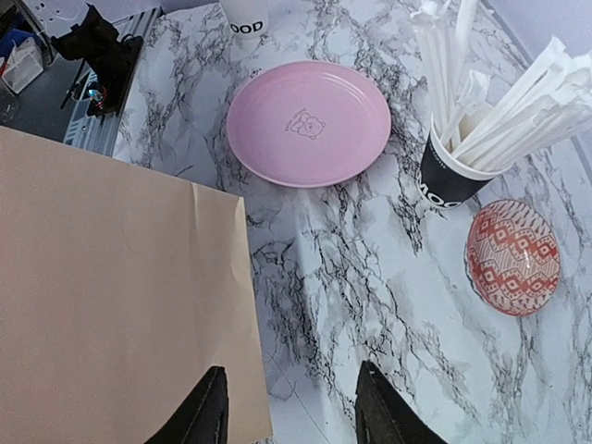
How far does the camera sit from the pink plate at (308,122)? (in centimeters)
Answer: The depth is 38.8 centimeters.
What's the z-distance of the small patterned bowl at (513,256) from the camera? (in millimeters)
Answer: That's 293 millimeters.
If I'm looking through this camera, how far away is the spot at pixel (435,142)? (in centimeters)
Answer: It's about 25.5 centimeters away.
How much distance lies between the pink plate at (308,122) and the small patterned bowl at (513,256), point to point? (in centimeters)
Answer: About 29.4 centimeters, straight-line.
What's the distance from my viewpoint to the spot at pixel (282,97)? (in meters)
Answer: Approximately 0.405 meters.
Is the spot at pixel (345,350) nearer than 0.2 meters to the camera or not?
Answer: no
